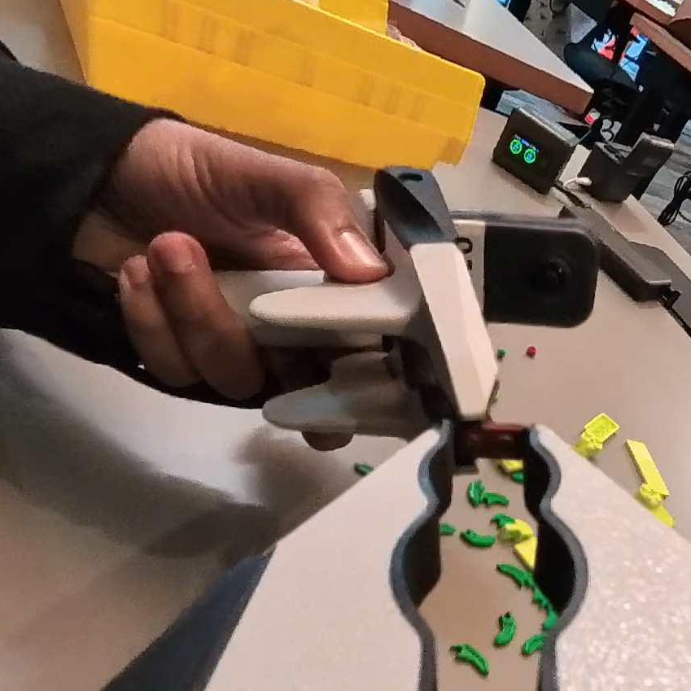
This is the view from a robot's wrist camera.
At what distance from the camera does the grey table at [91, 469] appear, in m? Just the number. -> 0.28
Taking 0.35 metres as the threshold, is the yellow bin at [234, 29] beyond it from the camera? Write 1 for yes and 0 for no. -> 1
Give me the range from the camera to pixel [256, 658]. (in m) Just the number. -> 0.08
